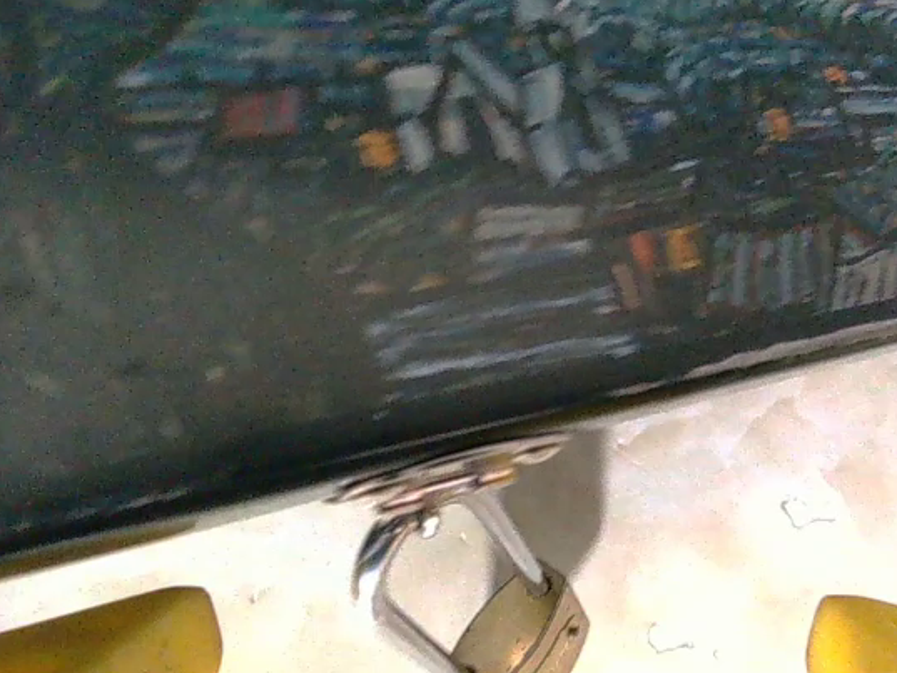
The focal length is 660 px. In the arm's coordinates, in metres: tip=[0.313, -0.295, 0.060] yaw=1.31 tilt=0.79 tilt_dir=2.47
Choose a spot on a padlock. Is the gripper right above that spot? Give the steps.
Padlock: pixel (513, 657)
Where the gripper would land: (429, 603)
Error right in the picture ≈ 0.009 m
Error up in the picture ≈ -0.008 m
Picture right, in the arm's axes = (cos(yaw), sin(yaw)) = (cos(1.31), sin(1.31)) = (0.258, 0.966)
Picture up, in the arm's axes = (-sin(yaw), cos(yaw)) = (-0.966, 0.258)
Move = error right · picture right + error up · picture up = 0.009 · (0.258, 0.966) + (-0.008) · (-0.966, 0.258) = (0.010, 0.007) m
Goal = tip + move = (0.313, -0.295) + (0.010, 0.007) = (0.323, -0.288) m
Distance to move = √(0.010² + 0.007²) = 0.012 m
Lined up (within 0.02 m)? 0.012 < 0.02, so yes
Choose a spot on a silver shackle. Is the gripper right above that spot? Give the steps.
Silver shackle: pixel (388, 535)
Where the gripper would land: (429, 603)
Error right in the picture ≈ -0.021 m
Error up in the picture ≈ 0.012 m
Picture right, in the arm's axes = (cos(yaw), sin(yaw)) = (cos(1.31), sin(1.31)) = (0.258, 0.966)
Picture up, in the arm's axes = (-sin(yaw), cos(yaw)) = (-0.966, 0.258)
Move = error right · picture right + error up · picture up = -0.021 · (0.258, 0.966) + 0.012 · (-0.966, 0.258) = (-0.017, -0.017) m
Goal = tip + move = (0.313, -0.295) + (-0.017, -0.017) = (0.296, -0.312) m
Distance to move = √((-0.017)² + (-0.017)²) = 0.024 m
Lined up (within 0.02 m)? 0.024 ≥ 0.02, so no
